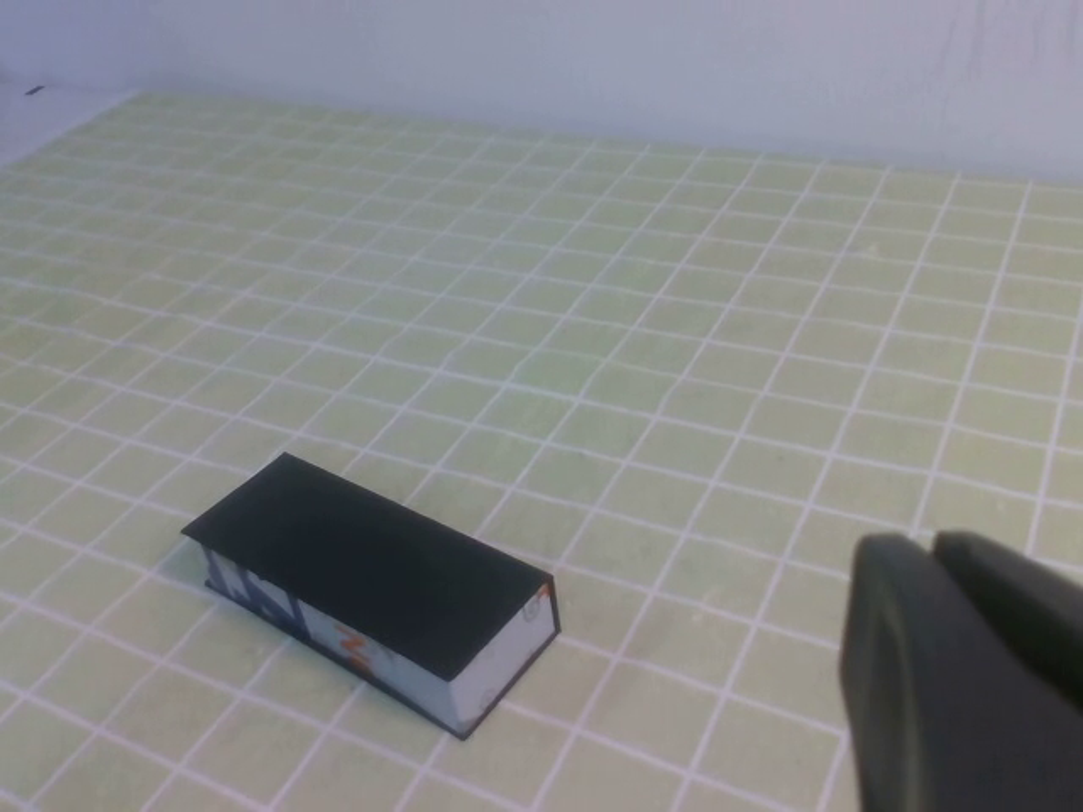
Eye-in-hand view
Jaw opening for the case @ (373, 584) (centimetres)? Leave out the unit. 7.0
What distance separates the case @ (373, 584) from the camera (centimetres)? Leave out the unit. 42.2
